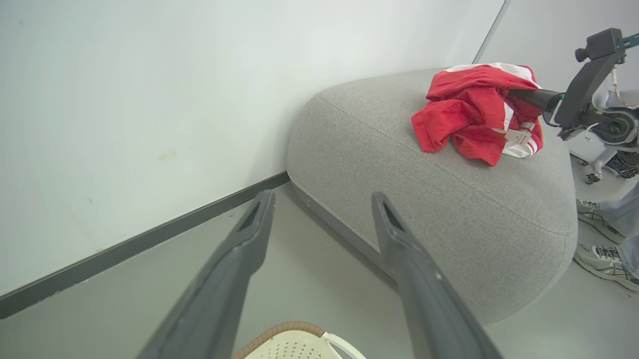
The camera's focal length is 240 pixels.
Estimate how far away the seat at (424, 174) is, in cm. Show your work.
Real size: about 52.0 cm
Endpoints: (306, 103), (570, 263)
Size in the image = sqrt((570 - 306)^2 + (263 - 103)^2) = 309 px
Depth = focal length * real size / size in the image = 240 * 52.0 / 309 = 40.4 cm
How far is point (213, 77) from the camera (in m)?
0.400
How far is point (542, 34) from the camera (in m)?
1.197
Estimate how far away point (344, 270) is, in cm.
58.5
